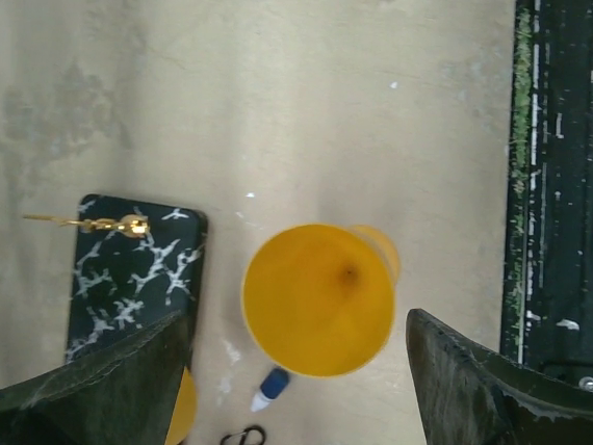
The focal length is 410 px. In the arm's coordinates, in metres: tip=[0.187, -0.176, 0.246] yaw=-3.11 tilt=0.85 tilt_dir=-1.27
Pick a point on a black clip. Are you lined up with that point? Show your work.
Black clip: pixel (241, 443)
Where the gripper would land if lowered vertically: (379, 274)
Offset right in the image ~ -0.135 m
Offset up in the image ~ -0.174 m
Image right, in the arm's axes = (cos(yaw), sin(yaw)) = (cos(-3.11), sin(-3.11)) = (-1.000, -0.032)
Image up, in the arm's axes = (-sin(yaw), cos(yaw)) = (0.032, -1.000)
Move = offset right * image right + offset up * image up = -0.135 * (-1.000, -0.032) + (-0.174) * (0.032, -1.000) = (0.129, 0.178) m
New position = tip + move = (0.187, -0.176) + (0.129, 0.178) = (0.316, 0.002) m
Distance to move = sqrt(0.129**2 + 0.178**2) = 0.220 m
Lined up (within 0.02 m)? 0.220 >= 0.02, so no
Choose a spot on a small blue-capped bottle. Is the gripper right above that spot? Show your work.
Small blue-capped bottle: pixel (273, 387)
Where the gripper would land if lowered vertically: (379, 274)
Offset right in the image ~ -0.095 m
Offset up in the image ~ -0.107 m
Image right, in the arm's axes = (cos(yaw), sin(yaw)) = (cos(-3.11), sin(-3.11)) = (-1.000, -0.032)
Image up, in the arm's axes = (-sin(yaw), cos(yaw)) = (0.032, -1.000)
Move = offset right * image right + offset up * image up = -0.095 * (-1.000, -0.032) + (-0.107) * (0.032, -1.000) = (0.092, 0.110) m
New position = tip + move = (0.187, -0.176) + (0.092, 0.110) = (0.279, -0.066) m
Distance to move = sqrt(0.092**2 + 0.110**2) = 0.143 m
Lined up (within 0.02 m)? 0.143 >= 0.02, so no
